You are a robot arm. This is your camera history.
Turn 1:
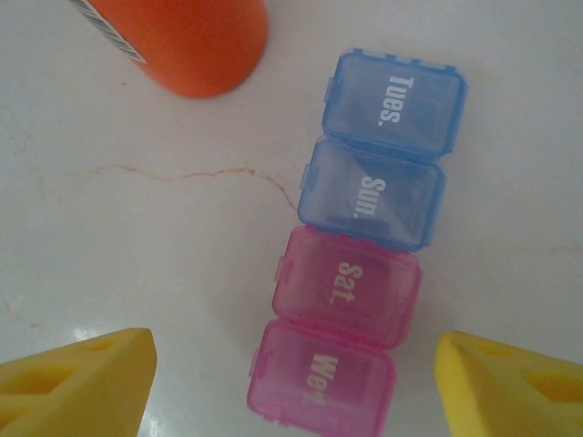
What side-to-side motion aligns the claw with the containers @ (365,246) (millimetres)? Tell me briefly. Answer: 20 millimetres to the right, approximately.
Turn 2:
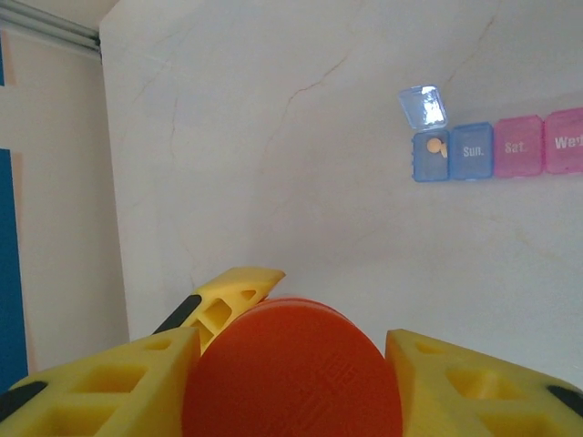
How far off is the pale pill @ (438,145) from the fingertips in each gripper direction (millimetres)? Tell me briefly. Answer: The fingertips need to go 107 millimetres to the right, 1 millimetre up and 195 millimetres forward.
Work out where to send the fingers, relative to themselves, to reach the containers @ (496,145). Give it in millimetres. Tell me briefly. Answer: The move is 138 millimetres to the right, 8 millimetres up and 171 millimetres forward.
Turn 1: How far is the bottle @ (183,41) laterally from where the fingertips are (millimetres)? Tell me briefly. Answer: Probably 32 millimetres to the left.
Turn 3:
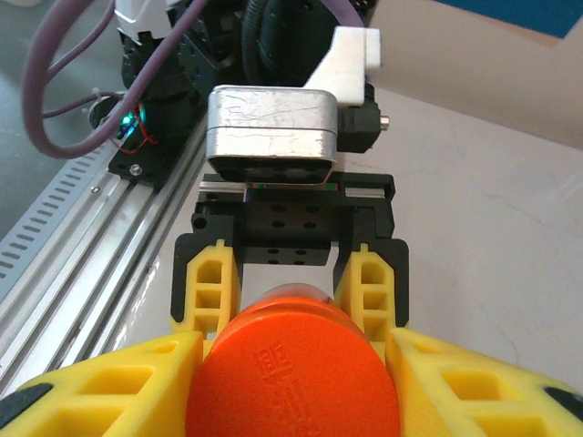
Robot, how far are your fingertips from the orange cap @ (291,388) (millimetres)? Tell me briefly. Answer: Distance is 19 millimetres.
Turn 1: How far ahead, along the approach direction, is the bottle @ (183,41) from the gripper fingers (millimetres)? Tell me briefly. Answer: Looks like 44 millimetres.
